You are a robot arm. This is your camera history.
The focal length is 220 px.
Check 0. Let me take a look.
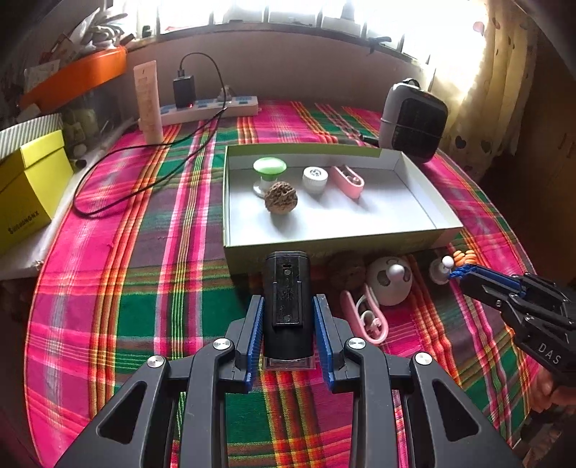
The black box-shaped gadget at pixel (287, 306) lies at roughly 108 mm from the camera.
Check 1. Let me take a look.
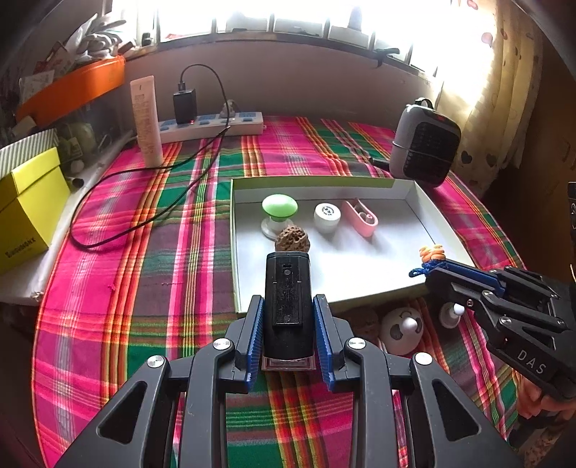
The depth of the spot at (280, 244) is 184 mm.
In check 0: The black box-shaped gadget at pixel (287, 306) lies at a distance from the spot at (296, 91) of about 587 mm.
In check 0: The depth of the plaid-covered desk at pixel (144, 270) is 162 mm.
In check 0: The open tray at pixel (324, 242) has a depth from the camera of 155 mm.
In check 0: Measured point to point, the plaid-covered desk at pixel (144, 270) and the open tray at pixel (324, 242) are 152 mm apart.
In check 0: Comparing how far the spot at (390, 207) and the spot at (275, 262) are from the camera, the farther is the spot at (390, 207).
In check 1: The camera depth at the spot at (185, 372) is 65 mm.
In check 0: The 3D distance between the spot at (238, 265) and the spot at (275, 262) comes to 47 mm.
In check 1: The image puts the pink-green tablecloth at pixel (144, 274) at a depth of 176 mm.
